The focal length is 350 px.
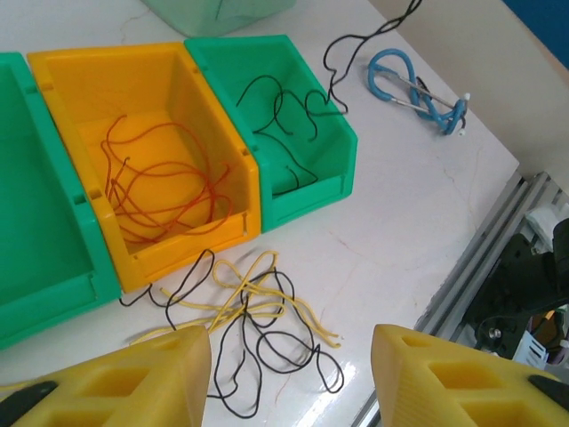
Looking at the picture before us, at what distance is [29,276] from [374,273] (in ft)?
1.029

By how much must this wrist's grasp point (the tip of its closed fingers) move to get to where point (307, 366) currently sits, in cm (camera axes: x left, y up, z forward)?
(-1.8, -10.1, 21.4)

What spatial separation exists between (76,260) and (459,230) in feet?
1.464

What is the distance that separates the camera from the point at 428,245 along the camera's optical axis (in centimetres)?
43.4

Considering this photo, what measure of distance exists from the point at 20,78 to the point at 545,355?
1.995ft

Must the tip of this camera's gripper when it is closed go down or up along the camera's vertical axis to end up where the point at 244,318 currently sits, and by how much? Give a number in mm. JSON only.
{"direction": "down", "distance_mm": 56}

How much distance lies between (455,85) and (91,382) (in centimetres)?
77.2

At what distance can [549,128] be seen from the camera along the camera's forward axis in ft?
1.999

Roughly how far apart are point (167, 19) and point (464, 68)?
21.24 inches

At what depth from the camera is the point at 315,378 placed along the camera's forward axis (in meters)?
0.307

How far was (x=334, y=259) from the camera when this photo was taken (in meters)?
0.370

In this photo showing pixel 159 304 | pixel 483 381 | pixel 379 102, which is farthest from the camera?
pixel 379 102

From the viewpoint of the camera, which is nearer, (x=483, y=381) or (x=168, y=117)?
(x=483, y=381)

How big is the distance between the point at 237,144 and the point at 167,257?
10.3cm

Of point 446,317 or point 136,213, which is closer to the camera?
point 136,213

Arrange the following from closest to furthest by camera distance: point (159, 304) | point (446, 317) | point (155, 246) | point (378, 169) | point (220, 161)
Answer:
point (155, 246), point (159, 304), point (220, 161), point (446, 317), point (378, 169)

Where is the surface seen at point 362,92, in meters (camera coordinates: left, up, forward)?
(-0.115, 0.178, 0.518)

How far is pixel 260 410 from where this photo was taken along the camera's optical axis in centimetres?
27.8

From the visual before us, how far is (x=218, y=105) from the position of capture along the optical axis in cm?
29.2

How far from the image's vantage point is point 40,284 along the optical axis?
0.828ft

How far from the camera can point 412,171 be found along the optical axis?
48.6 cm

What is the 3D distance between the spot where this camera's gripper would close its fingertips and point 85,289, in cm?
19.0

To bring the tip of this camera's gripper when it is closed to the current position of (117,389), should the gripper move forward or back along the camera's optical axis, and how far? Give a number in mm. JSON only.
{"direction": "back", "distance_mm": 22}

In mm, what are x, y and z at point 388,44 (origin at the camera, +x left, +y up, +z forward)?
(-182, 298, 612)

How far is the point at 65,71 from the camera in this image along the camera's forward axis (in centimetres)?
26.1

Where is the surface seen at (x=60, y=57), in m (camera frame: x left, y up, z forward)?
(0.163, 0.113, 0.252)

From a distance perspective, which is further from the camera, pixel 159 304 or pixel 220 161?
pixel 220 161
